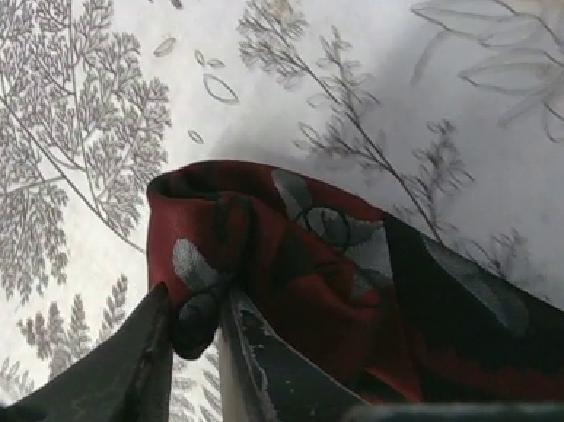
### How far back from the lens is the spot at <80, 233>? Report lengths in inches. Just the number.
7.4

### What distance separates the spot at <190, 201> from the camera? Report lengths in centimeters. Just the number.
12.6

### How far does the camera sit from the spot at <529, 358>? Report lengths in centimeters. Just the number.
12.5

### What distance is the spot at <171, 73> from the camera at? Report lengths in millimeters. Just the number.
166

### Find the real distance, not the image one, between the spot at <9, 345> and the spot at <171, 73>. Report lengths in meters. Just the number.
0.115

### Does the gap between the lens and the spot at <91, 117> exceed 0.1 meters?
yep

